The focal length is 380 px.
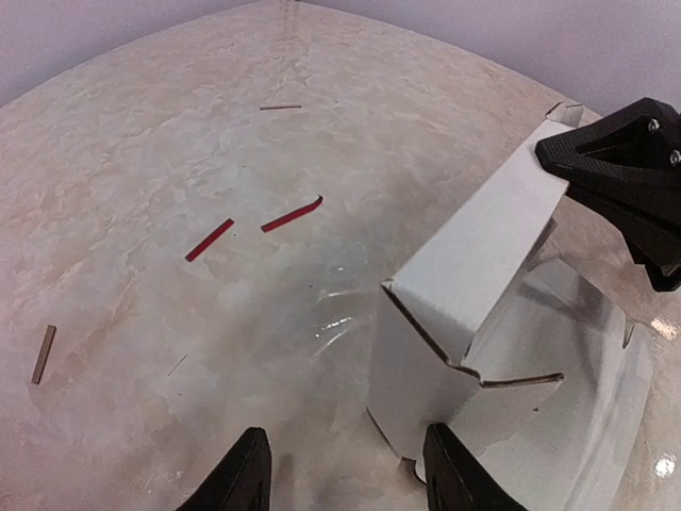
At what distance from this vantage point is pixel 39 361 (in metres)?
0.130

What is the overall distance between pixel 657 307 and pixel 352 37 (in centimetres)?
46.7

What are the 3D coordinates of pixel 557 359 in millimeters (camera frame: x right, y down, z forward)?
(116, 56, 175)

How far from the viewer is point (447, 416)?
9.2 cm

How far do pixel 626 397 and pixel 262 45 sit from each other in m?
0.477

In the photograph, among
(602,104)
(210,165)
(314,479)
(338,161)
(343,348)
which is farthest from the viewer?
(602,104)

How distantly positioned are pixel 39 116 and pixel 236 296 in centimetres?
28.5

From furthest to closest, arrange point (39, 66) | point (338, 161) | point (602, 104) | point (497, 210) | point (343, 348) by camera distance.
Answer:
1. point (602, 104)
2. point (39, 66)
3. point (338, 161)
4. point (343, 348)
5. point (497, 210)

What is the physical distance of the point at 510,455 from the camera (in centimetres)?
13.9

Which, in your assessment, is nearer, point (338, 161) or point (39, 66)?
point (338, 161)

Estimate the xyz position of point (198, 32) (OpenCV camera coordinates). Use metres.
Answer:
(-0.188, -0.293, 0.409)

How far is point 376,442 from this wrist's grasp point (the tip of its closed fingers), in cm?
5.2

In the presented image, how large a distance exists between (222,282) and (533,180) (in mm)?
143

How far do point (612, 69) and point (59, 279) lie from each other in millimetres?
731

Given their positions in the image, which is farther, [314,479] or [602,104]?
[602,104]

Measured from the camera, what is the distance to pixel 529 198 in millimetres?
109

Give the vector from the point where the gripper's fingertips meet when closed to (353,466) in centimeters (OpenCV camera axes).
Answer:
(0.3, 3.1, 3.6)

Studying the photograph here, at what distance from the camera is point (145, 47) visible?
1.201 ft

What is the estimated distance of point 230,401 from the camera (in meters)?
0.140

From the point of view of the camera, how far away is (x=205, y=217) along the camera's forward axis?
202mm

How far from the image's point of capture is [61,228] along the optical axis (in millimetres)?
180

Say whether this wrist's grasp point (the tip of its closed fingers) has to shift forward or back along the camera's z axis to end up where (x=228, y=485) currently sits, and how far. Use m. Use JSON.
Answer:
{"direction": "back", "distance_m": 0.030}

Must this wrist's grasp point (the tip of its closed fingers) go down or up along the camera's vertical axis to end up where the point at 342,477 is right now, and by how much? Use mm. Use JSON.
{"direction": "down", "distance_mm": 34}

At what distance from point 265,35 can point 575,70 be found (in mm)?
482

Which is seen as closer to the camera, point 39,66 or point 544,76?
point 39,66

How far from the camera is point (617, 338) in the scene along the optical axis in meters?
0.189

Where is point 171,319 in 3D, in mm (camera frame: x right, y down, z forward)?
(-78, 29, 159)
